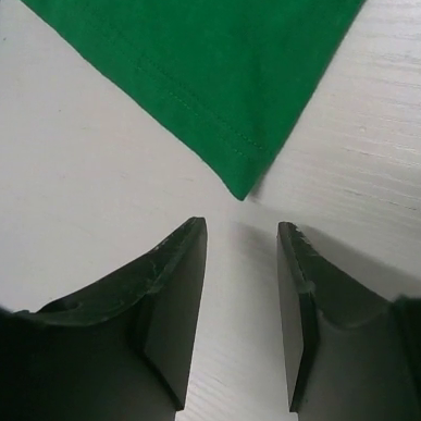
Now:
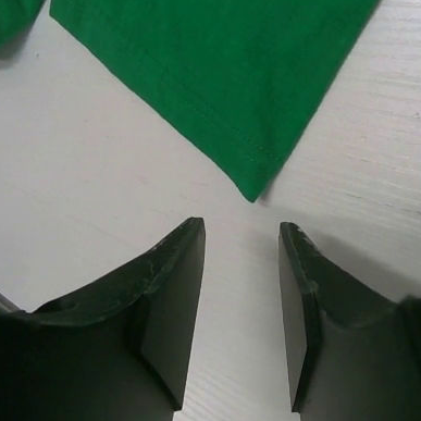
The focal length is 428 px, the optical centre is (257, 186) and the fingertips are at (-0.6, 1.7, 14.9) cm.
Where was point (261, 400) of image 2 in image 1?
[255, 406]
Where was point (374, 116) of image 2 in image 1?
[375, 104]
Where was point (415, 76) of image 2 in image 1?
out of view
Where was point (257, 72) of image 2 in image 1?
[243, 55]
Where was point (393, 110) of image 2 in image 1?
[396, 97]
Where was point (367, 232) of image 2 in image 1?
[367, 231]
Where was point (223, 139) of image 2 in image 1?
[208, 131]
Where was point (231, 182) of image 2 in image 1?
[217, 177]
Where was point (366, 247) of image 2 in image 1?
[366, 247]
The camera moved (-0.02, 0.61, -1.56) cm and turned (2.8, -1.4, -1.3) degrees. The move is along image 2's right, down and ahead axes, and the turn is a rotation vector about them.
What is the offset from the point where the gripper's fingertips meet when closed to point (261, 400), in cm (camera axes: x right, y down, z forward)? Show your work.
Match in image 1: (255, 406)
Lens distortion: small
With the camera's turn undone = (255, 406) rotated by (-2.8, 1.4, 1.3) degrees = (260, 433)
Parallax in y = 433 − 400 = 33 px
Pixels from centre = 433 − 186 = 247 px
Depth = (focal length × move down − pixels from centre × move ahead) / parallax = (428 × 0.61 − 247 × (-1.56)) / 33 = (261.08 − (-385.32)) / 33 = 646.4 / 33 = 19.6 cm
Right of the camera = (x − centre x) × depth / focal length = (261 − 257) × 19.6 / 428 = 0.2 cm
Down from the camera = (y − centre y) × depth / focal length = (400 − 186) × 19.6 / 428 = 9.8 cm
Offset = (right, down, depth) − fingertips = (0.2, 9.8, 19.6) − (-0.6, 1.7, 14.9) = (0.8, 8.1, 4.7) cm
Between the fingers? no
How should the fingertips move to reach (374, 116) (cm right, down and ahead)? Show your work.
Match in image 1: (375, 104)
Lens distortion: small
With the camera's turn undone = (375, 104) rotated by (-2.8, 1.4, 1.3) degrees = (387, 128)
Parallax in x = 387 − 374 = 13 px
Pixels from centre = 387 − 257 = 130 px
Depth = (focal length × move right − pixels from centre × move ahead) / parallax = (428 × (-0.02) − 130 × (-1.56)) / 13 = (-8.56 − (-202.8)) / 13 = 194.24 / 13 = 14.9 cm
Right of the camera = (x − centre x) × depth / focal length = (374 − 257) × 14.9 / 428 = 4.1 cm
Down from the camera = (y − centre y) × depth / focal length = (116 − 186) × 14.9 / 428 = -2.4 cm
Offset = (right, down, depth) − fingertips = (4.1, -2.4, 14.9) − (-0.6, 1.7, 14.9) = (4.7, -4.1, 0.0) cm
Between the fingers? no
